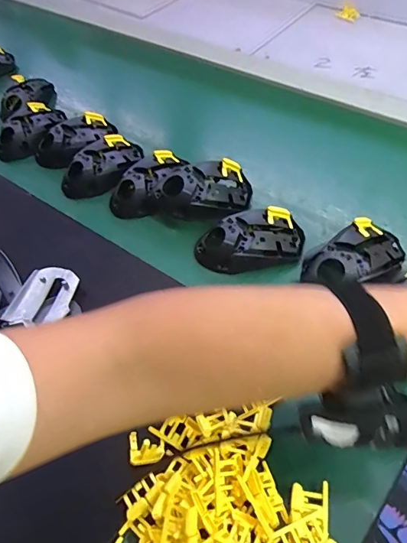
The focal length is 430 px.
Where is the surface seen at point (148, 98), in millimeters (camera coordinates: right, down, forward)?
(-139, -439, 1086)

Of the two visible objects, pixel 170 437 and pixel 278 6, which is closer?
pixel 170 437

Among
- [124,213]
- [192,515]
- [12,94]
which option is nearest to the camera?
[192,515]

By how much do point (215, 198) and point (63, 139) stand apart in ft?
0.816

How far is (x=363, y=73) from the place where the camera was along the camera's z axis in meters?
0.702

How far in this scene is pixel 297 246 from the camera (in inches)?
18.57

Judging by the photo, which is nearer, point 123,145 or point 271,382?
point 271,382

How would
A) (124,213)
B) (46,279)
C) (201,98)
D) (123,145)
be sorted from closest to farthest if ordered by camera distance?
1. (46,279)
2. (124,213)
3. (123,145)
4. (201,98)

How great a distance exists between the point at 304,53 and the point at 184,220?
444 mm

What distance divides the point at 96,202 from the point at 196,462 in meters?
0.352

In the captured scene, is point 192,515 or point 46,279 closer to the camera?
point 192,515

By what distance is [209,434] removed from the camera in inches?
13.75

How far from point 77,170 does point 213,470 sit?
1.341 ft

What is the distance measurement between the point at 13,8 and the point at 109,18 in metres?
0.221

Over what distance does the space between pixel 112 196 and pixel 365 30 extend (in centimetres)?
56.2

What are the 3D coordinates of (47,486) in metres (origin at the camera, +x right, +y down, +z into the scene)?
(-0.150, 0.208, 0.405)

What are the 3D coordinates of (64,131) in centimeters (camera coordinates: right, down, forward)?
(-19.2, -19.3, 58.7)

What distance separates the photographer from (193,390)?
0.787 feet

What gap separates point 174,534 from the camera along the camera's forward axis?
297 mm

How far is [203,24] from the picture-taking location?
104.1 centimetres

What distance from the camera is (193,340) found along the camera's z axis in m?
0.231

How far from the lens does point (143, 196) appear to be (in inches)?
20.26

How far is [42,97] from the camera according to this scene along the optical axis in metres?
0.684
